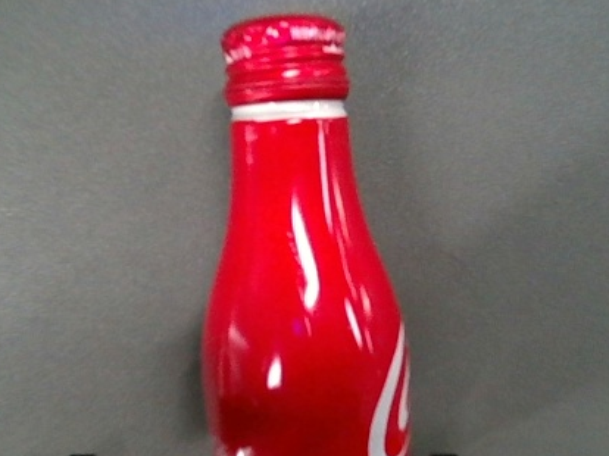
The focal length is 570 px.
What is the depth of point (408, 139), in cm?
15.1
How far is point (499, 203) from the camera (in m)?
0.155
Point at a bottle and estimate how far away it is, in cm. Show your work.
Position in the image: (305, 347)
Edge pixels: (206, 321), (401, 318)
Span in the image = √((401 - 206)² + (321 - 318)²) = 195 px
Actual span ≈ 4.6 cm
Distance = focal length · actual span / span in the image = 570 · 4.6 / 195 = 13.4 cm
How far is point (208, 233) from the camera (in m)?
0.156
